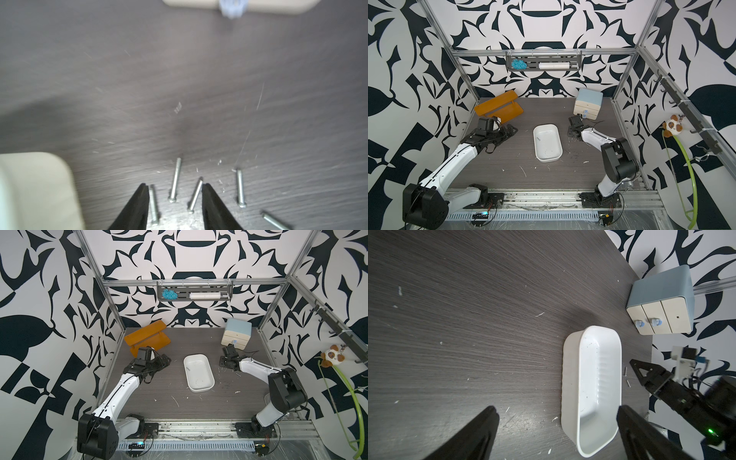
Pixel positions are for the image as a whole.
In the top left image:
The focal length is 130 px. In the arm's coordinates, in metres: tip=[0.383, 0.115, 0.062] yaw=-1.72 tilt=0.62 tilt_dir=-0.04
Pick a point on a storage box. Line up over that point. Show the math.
Storage box: at (30, 189)
Where the gripper would land: (184, 171)
Offset right in the image ≈ -0.184 m
Offset up in the image ≈ -0.024 m
Image right, in the arm's axes = (cos(yaw), sin(yaw)) = (cos(-1.72), sin(-1.72)) = (-0.149, -0.989)
Image up, in the arm's axes = (-sin(yaw), cos(yaw)) = (0.989, -0.149)
Move = offset right × image right + offset up × image up = -0.184 × (-0.149, -0.989) + (-0.024) × (0.989, -0.149) = (0.004, 0.186) m
New position = tip + move = (0.383, 0.115) + (0.004, 0.186) = (0.387, 0.301) m
Length of the move = √(0.004² + 0.186²) = 0.186 m
Already lined up (within 0.02 m)? 0.186 ≥ 0.02, so no
